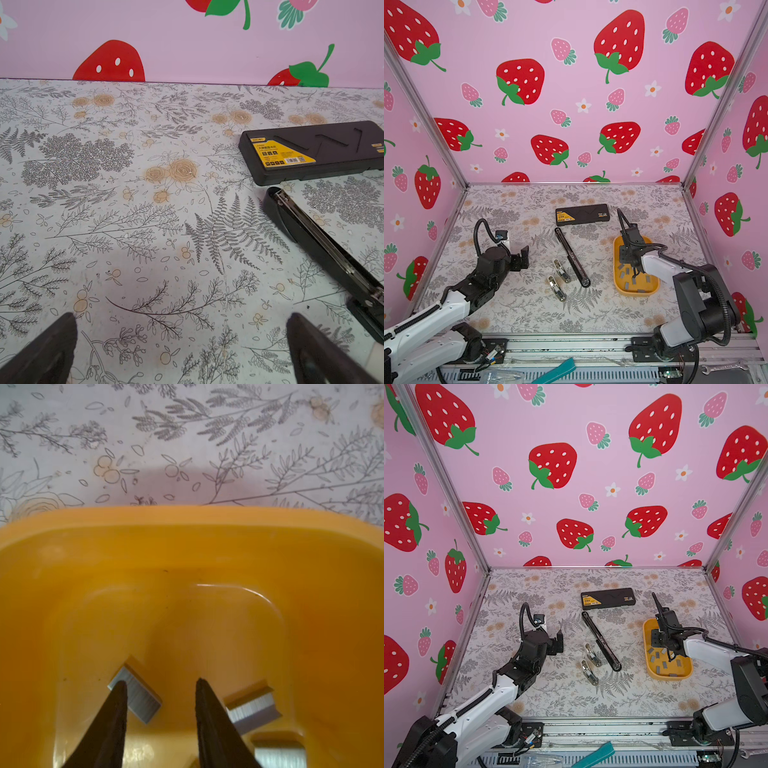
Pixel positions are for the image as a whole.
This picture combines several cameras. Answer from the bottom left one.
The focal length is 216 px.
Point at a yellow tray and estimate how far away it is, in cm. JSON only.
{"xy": [157, 517], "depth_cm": 6.1}
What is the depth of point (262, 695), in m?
0.113
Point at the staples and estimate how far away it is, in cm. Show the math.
Location: (144, 701)
Edges: (116, 673), (155, 714)
Span in pixels = √((155 − 116)² + (714 − 673)²) = 57 px
Actual span ≈ 2.8 cm
Depth = focal length × actual span ÷ span in pixels = 216 × 2.8 ÷ 57 = 10.6 cm
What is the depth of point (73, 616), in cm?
11.5
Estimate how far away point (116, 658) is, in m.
0.115
